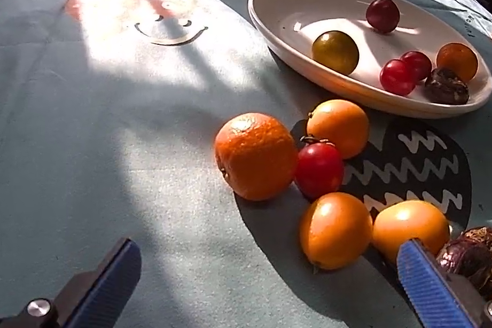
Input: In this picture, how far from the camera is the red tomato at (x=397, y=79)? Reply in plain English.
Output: Roughly 24.6 cm from the viewpoint.
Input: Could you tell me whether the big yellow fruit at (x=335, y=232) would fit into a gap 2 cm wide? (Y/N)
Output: N
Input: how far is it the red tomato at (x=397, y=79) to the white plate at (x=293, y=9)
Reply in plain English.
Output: approx 15.8 cm
